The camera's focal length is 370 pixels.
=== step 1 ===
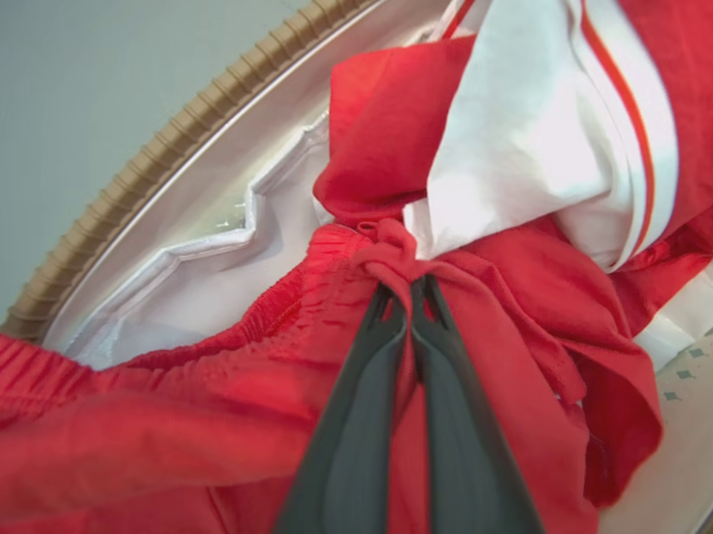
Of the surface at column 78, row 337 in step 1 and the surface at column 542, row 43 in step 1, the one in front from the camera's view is the surface at column 542, row 43 in step 1.
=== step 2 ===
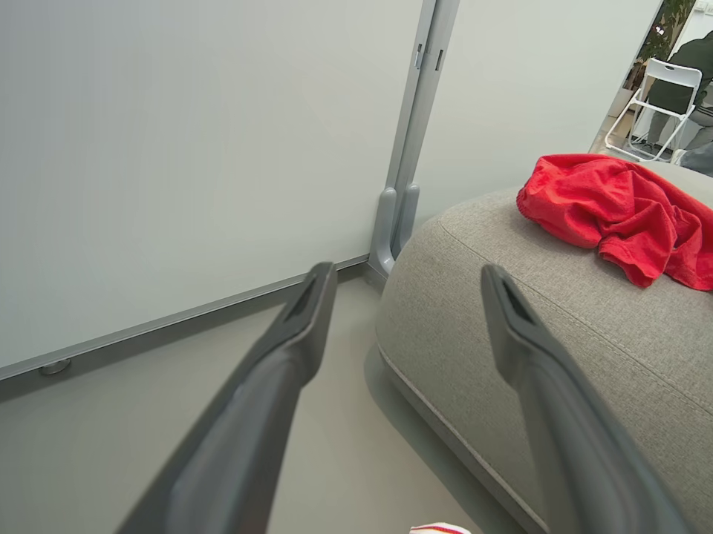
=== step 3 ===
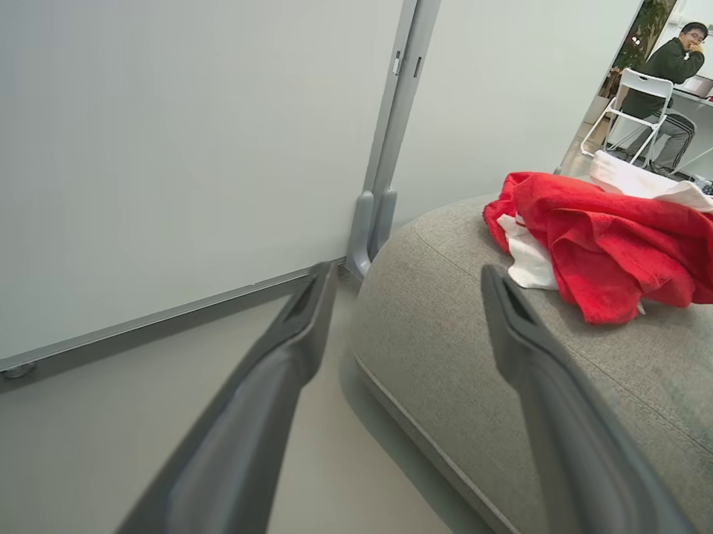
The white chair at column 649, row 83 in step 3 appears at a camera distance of 236.9 centimetres.
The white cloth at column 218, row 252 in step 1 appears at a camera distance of 16.1 centimetres.
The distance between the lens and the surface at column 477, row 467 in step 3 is 40.5 centimetres.
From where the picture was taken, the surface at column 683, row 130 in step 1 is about 11.3 centimetres away.
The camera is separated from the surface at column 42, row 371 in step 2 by 56.9 centimetres.
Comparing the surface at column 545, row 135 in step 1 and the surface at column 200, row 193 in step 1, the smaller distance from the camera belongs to the surface at column 545, row 135 in step 1.
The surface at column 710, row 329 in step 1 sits 16.5 centimetres from the camera.
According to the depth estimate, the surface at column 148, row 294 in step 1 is 15.4 centimetres from the camera.
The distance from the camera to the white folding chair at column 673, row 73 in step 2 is 227.9 centimetres.
